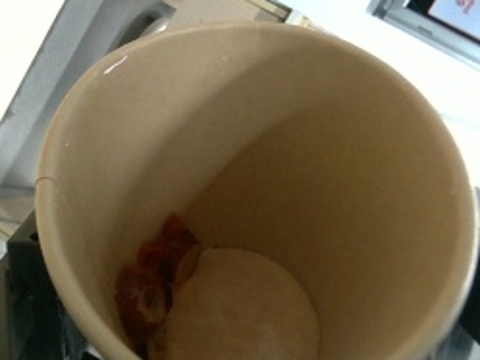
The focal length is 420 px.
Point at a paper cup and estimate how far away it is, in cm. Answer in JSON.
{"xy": [251, 187], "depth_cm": 13.9}
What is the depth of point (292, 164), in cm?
12.5
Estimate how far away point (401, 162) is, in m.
0.086
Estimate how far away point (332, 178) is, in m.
0.112
